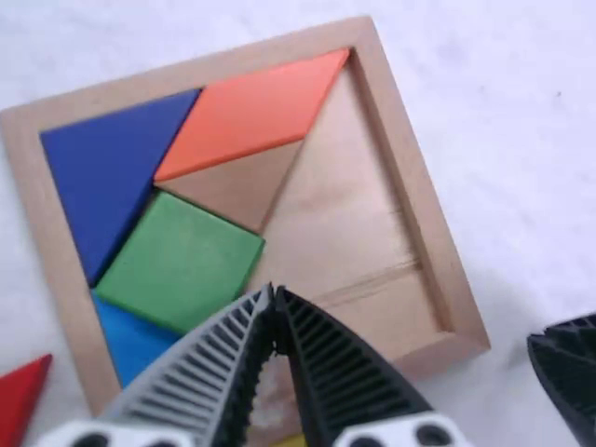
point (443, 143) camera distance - 0.160m.
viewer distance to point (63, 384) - 0.130m.
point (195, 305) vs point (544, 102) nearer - Point (195, 305).
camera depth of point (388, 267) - 0.150m.
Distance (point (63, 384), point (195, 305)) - 0.046m.
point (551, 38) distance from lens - 0.171m.
